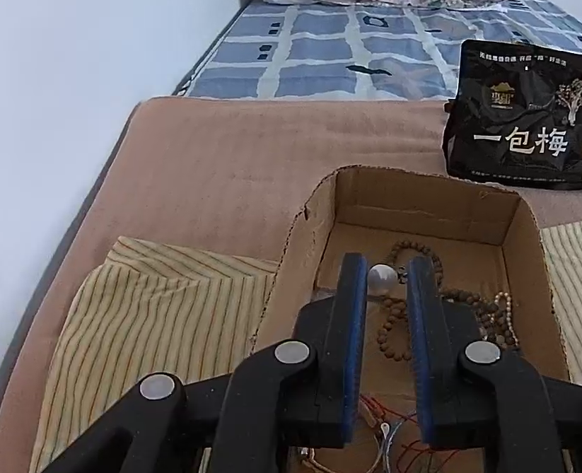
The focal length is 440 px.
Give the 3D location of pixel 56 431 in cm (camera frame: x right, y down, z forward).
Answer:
(-17.2, 14.4, 25.6)

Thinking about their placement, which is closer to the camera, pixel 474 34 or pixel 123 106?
pixel 123 106

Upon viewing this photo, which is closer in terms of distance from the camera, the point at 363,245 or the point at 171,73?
the point at 363,245

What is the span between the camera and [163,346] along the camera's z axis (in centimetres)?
30.8

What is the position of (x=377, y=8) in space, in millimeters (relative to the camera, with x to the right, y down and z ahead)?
(209, -583, 995)

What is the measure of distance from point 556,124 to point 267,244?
321 mm

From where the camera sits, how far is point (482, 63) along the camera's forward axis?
375 mm

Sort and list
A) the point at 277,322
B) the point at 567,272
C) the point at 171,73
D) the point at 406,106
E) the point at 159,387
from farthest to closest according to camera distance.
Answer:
the point at 171,73, the point at 406,106, the point at 567,272, the point at 277,322, the point at 159,387

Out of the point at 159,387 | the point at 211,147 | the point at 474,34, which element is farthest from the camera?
the point at 474,34

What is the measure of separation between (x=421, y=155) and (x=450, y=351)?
0.43m

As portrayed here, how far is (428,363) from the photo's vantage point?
0.08 metres

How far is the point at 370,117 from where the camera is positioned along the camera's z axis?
0.53 metres

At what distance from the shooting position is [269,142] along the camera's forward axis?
0.51 meters

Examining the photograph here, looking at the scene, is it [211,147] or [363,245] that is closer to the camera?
[363,245]

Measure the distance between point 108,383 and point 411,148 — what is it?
40.1cm

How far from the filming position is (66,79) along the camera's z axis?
1.263 feet

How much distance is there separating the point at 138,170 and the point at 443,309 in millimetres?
436

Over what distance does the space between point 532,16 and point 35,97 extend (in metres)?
1.27

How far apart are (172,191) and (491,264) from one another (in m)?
0.32

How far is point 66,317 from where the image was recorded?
329 mm

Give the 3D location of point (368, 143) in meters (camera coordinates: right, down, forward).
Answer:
(0.091, -0.110, 0.501)

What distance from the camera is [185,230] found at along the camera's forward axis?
0.40 meters

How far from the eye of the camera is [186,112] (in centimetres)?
54.4
